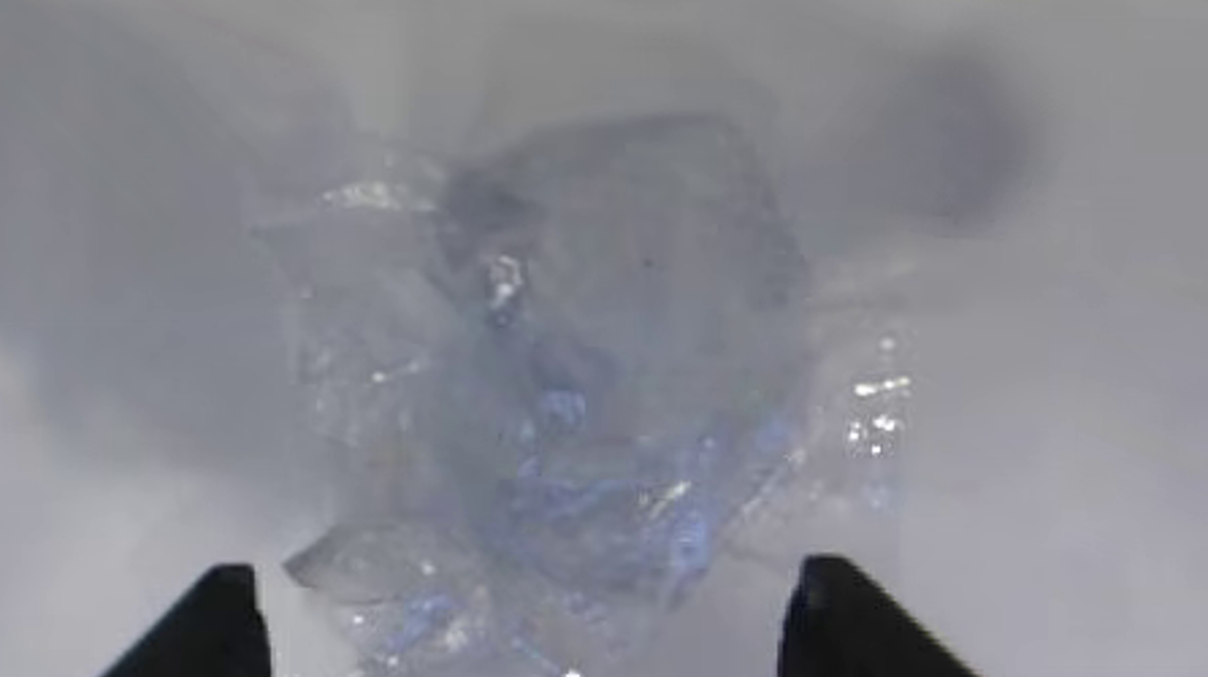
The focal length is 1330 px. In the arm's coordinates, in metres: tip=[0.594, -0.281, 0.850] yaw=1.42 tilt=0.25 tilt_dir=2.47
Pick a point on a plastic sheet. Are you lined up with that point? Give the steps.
Plastic sheet: at (556, 426)
Where the gripper would land: (460, 426)
Gap right in the picture ≈ 0.013 m
Gap up in the picture ≈ 0.000 m
Picture right, in the arm's axes = (cos(yaw), sin(yaw)) = (cos(1.42), sin(1.42)) = (0.150, 0.989)
Picture up, in the arm's axes = (-sin(yaw), cos(yaw)) = (-0.989, 0.150)
Move = gap right × picture right + gap up × picture up = 0.013 × (0.150, 0.989) + 0.000 × (-0.989, 0.150) = (0.002, 0.013) m
New position = tip + move = (0.594, -0.281) + (0.002, 0.013) = (0.596, -0.268) m
Length of the move = √(0.002² + 0.013²) = 0.013 m
Lined up (within 0.02 m)? 0.013 < 0.02, so yes
